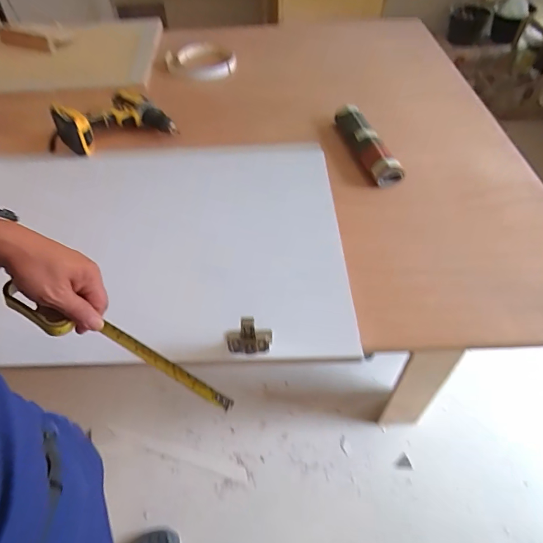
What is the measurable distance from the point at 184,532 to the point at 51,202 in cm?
92.6

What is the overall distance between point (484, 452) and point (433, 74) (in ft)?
3.60

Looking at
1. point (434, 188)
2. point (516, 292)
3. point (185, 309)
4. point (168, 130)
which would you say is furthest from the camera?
point (185, 309)

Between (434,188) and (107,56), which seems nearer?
(434,188)

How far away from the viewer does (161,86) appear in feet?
3.85

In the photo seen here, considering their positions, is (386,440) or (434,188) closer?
(434,188)

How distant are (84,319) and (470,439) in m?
1.20

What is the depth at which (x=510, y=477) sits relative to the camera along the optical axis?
3.651 ft

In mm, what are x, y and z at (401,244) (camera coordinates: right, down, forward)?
(224, -45, 687)

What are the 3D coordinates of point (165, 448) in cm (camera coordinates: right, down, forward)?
(-32.5, 54.5, 116.0)

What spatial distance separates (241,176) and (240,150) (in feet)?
0.19

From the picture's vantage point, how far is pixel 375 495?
1.09m

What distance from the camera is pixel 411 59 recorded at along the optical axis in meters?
1.16

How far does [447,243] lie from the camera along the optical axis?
2.176ft

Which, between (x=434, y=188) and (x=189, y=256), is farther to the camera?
(x=189, y=256)

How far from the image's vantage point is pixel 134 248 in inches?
37.50

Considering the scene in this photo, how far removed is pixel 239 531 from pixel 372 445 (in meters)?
0.46

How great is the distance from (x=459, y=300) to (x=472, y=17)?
2.46m

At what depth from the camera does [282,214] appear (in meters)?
0.87

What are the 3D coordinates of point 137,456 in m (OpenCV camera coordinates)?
(-0.404, 0.559, 1.137)

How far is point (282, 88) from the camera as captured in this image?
1.37 metres

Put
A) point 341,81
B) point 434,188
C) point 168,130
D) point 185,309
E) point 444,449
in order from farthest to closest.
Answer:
point 341,81, point 444,449, point 185,309, point 168,130, point 434,188

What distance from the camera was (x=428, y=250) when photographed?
0.66 m
